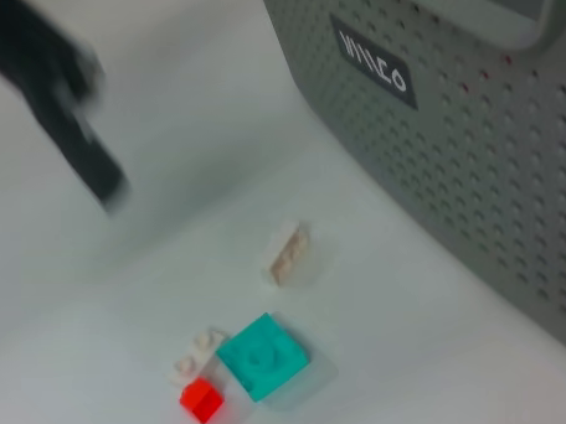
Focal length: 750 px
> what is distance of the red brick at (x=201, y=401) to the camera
Estimated at 34.0 cm.
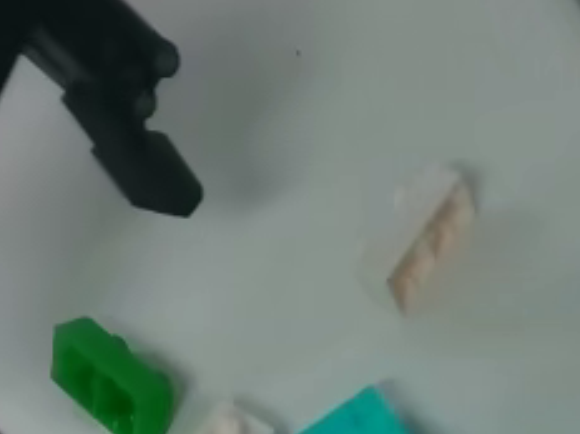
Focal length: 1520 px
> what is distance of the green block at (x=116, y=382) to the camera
Estimated at 33.5 cm.
